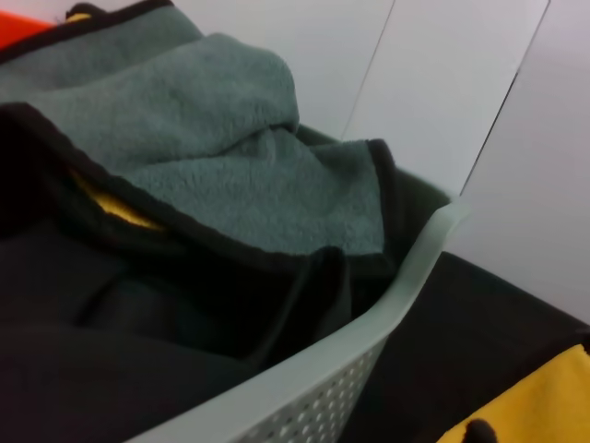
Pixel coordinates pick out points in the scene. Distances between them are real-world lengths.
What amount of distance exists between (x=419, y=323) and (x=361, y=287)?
43.2 cm

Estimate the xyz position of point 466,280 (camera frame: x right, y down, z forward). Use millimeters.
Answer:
(256, 81, 812)

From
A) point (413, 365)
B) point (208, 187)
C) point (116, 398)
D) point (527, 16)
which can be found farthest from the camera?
point (527, 16)

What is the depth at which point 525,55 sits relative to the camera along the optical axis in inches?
33.09

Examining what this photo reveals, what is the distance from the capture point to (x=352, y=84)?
556 mm

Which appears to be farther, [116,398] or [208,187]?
[208,187]

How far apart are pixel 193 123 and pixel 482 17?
581 mm

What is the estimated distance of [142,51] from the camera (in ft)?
1.055

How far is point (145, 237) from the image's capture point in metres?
0.177

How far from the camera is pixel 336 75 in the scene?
1.740 feet

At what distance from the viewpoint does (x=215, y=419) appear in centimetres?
11.7

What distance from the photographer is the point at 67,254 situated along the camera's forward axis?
169 mm

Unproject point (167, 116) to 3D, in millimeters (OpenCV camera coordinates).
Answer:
(-48, -42, 222)

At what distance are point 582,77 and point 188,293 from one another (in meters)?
0.792

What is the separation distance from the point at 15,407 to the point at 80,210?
0.088m

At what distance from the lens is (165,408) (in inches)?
4.54

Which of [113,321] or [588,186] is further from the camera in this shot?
[588,186]

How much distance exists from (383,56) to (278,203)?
1.298 ft

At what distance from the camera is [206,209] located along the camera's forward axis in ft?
0.643

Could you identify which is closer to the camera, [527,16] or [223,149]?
[223,149]

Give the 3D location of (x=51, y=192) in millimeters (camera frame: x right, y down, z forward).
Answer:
(-77, -10, 184)

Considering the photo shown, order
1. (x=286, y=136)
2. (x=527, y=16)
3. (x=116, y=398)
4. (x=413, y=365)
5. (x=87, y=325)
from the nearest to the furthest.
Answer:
(x=116, y=398) → (x=87, y=325) → (x=286, y=136) → (x=413, y=365) → (x=527, y=16)

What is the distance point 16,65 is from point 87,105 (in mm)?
109
